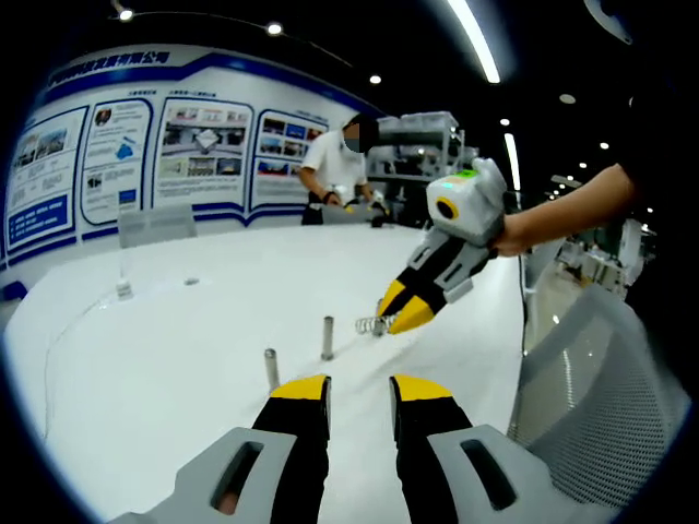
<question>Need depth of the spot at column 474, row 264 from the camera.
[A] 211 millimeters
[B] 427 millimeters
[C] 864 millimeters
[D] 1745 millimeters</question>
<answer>[A]</answer>
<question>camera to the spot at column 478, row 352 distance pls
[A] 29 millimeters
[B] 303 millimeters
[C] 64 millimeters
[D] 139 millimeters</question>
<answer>[B]</answer>
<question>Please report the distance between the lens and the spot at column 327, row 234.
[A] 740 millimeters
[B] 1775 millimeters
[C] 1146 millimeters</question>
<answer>[C]</answer>
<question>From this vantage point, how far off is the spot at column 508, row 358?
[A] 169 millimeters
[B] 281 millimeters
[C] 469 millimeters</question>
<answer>[B]</answer>
